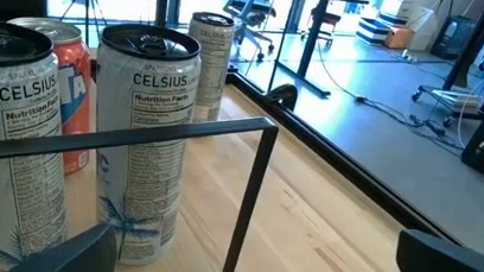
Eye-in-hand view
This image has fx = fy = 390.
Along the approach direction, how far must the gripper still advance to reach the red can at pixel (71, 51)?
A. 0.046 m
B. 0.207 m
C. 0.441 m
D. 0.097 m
B
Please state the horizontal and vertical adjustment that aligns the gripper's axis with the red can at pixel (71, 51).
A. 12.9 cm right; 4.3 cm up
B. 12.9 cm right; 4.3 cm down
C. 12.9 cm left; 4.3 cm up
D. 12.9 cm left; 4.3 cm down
C
